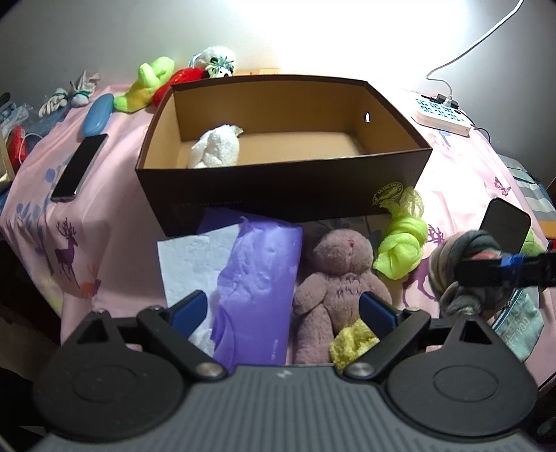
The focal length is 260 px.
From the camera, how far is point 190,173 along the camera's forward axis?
0.211 m

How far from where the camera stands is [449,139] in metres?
0.492

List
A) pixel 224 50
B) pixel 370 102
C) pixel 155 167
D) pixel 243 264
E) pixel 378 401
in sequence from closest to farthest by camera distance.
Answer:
pixel 378 401 → pixel 243 264 → pixel 155 167 → pixel 370 102 → pixel 224 50

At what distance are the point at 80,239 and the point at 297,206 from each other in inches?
13.81

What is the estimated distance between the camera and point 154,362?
5.7 cm

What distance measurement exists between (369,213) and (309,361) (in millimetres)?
209

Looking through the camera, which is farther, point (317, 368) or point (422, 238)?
point (422, 238)

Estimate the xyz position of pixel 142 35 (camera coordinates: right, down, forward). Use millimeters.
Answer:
(-390, -525, 463)

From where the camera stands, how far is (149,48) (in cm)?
49.9

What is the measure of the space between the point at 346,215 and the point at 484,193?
0.292 metres

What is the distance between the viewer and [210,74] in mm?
501

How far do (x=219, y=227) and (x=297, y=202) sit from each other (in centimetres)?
9.1

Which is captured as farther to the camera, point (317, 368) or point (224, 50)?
point (224, 50)

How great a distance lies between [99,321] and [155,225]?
0.251 m

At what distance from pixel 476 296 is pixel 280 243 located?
163 millimetres

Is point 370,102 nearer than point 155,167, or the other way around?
point 155,167

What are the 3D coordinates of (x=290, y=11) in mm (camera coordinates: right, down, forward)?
(9, -537, 465)

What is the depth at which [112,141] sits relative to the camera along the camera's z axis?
418 mm

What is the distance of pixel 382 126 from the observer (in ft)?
1.171

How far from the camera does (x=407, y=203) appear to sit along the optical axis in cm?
29.1

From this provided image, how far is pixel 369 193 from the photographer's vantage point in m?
0.287

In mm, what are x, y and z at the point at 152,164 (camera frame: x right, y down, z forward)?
(-147, -73, 250)

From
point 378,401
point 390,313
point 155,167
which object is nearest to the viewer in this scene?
point 378,401
